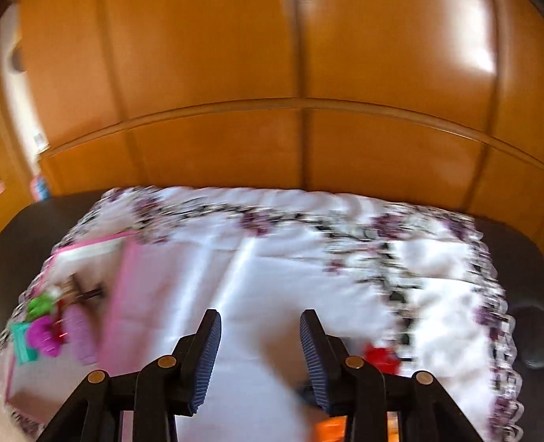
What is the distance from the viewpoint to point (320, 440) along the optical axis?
140 mm

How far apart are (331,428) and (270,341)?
0.11 metres

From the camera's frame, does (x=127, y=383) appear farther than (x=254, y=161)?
No

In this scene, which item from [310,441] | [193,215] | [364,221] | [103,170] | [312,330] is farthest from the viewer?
[103,170]

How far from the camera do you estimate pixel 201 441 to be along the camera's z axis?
14.2 centimetres

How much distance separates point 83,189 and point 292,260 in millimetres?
675

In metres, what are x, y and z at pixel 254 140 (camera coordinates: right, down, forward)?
(-0.032, -0.153, 0.441)

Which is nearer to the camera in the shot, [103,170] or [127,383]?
[127,383]

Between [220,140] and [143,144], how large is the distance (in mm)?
186

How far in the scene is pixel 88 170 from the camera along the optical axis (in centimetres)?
53.2

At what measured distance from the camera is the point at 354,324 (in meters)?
0.24

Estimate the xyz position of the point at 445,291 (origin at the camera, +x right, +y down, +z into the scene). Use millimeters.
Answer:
(236, 85, 255)

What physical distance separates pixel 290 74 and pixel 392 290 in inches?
14.10

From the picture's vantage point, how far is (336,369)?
0.07 m

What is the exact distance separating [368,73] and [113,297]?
48.9cm

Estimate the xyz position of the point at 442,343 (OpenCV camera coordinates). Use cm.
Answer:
(20.1, 13.1, 20.2)

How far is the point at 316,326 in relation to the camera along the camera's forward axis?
3.74 inches

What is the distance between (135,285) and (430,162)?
545 mm

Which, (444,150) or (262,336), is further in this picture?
(444,150)

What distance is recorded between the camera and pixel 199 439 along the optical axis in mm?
143

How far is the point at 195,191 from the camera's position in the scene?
0.46 m

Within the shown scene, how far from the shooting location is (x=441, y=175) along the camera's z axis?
0.40 metres

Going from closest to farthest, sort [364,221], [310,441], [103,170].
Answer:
1. [310,441]
2. [364,221]
3. [103,170]
